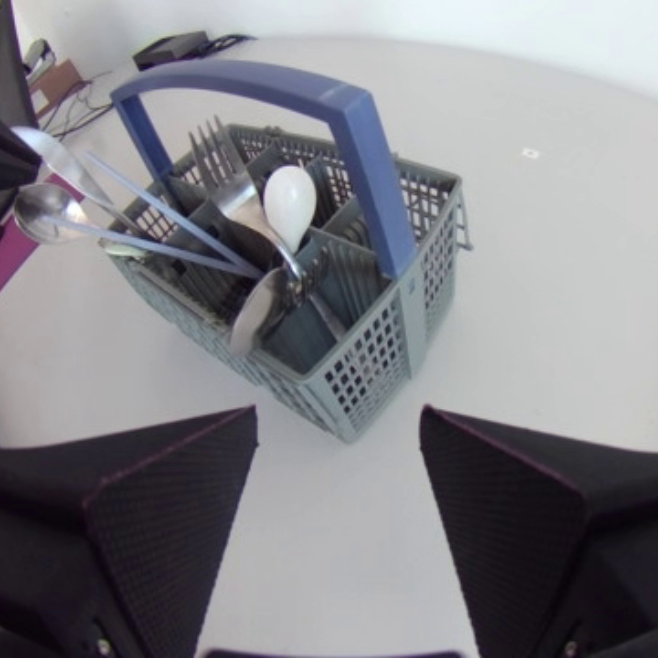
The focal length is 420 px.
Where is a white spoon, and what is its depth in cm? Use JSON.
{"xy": [293, 192], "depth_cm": 21.5}
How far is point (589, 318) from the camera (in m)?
0.284
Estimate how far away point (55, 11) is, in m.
1.231
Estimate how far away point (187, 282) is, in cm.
29.1
